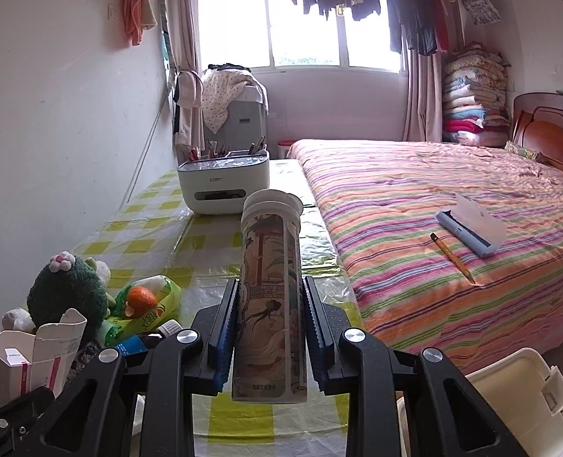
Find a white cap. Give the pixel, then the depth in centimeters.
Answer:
(271, 204), 13.1 centimeters

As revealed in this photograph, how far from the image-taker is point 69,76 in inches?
22.17

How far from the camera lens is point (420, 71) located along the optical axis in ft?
6.91

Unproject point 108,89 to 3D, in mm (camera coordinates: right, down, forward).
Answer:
(-729, -594, 819)

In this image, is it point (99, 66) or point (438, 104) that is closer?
point (99, 66)

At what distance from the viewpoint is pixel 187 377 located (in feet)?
0.21

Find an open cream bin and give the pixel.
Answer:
(514,386)

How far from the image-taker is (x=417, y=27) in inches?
64.32

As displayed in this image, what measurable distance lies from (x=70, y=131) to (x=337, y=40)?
8.735ft

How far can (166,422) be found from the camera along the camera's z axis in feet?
0.14

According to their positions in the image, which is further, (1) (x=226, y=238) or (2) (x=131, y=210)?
(2) (x=131, y=210)

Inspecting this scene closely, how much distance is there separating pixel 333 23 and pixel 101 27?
237.6 centimetres

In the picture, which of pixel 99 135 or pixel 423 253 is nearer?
pixel 423 253

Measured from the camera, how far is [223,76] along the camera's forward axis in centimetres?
184.4

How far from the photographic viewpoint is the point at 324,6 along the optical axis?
1.67m

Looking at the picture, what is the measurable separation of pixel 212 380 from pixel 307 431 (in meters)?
0.17

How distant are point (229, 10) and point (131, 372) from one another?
304.6 centimetres

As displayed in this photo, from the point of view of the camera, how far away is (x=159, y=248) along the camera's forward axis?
0.46 meters

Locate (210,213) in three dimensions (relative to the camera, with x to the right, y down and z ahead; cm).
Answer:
(-15.8, -3.4, 57.0)
